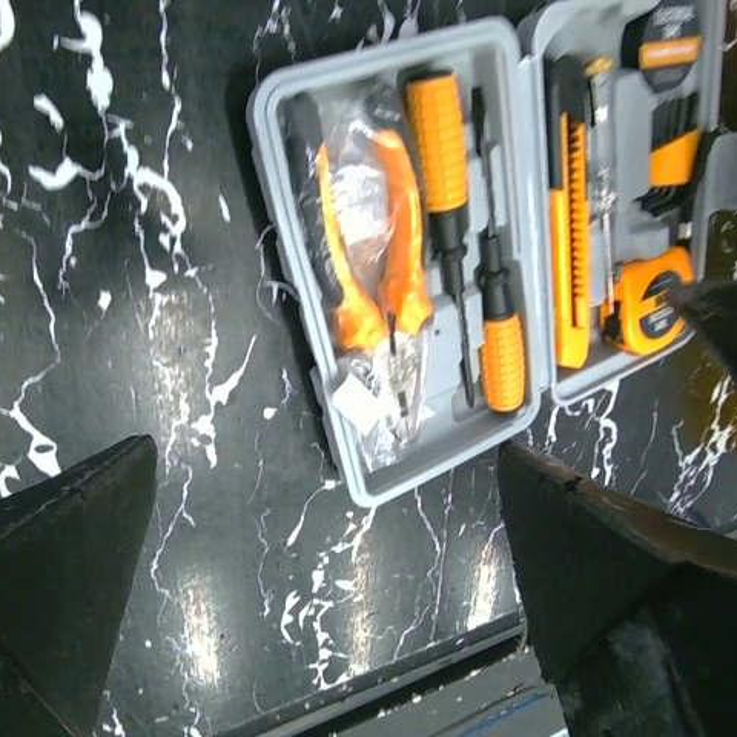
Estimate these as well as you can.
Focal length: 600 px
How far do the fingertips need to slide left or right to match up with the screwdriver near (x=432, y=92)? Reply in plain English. Measured sideways from the fingers, the position of the screwdriver near (x=432, y=92) is 0.041 m right.
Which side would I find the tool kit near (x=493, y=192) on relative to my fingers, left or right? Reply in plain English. The tool kit near (x=493, y=192) is positioned to the gripper's right.
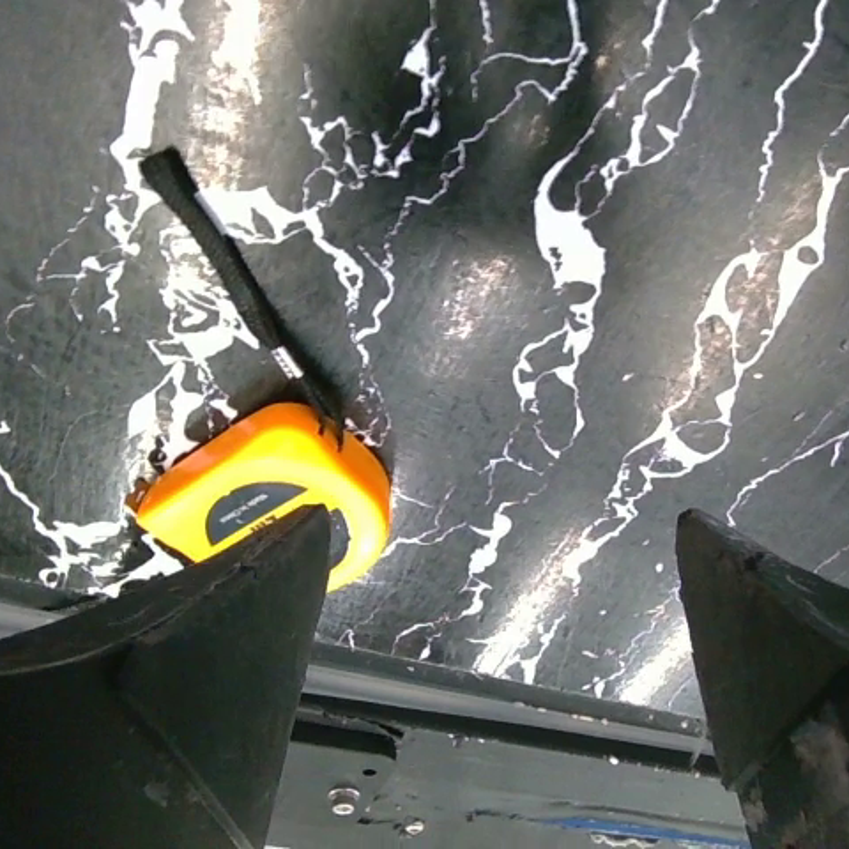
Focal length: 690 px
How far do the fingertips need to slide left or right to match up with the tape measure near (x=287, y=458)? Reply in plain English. Measured sideways from the fingers, the position of the tape measure near (x=287, y=458) is 0.057 m left.
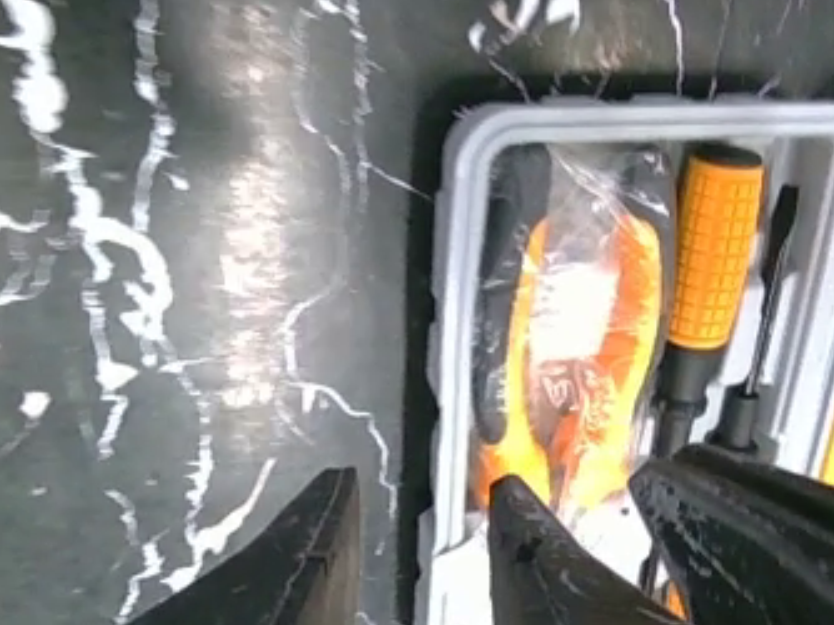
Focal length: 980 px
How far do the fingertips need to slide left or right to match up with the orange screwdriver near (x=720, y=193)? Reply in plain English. Measured sideways from the fingers, the position of the orange screwdriver near (x=720, y=193) is 0.077 m right.
